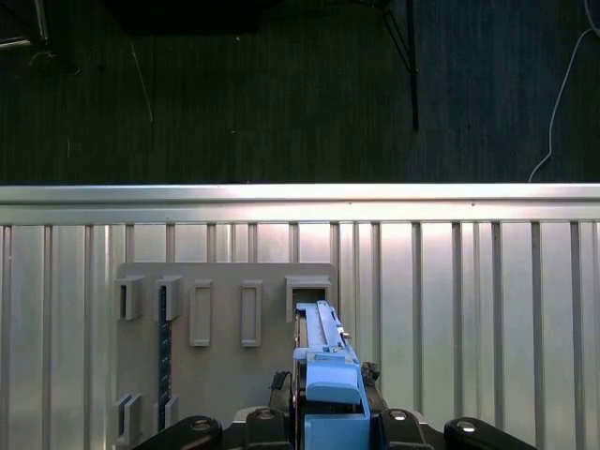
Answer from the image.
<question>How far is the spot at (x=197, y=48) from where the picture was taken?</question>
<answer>1.165 m</answer>
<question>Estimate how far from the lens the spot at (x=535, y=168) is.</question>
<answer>1.151 m</answer>
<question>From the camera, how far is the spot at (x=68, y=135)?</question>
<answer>1.163 m</answer>
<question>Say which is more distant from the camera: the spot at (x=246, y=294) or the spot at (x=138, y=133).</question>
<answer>the spot at (x=138, y=133)</answer>
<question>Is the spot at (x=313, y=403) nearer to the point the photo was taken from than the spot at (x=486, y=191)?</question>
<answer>yes</answer>
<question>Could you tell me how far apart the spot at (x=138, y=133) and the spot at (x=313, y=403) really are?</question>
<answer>1.207 m</answer>
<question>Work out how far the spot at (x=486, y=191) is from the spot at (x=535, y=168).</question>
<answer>0.980 m</answer>
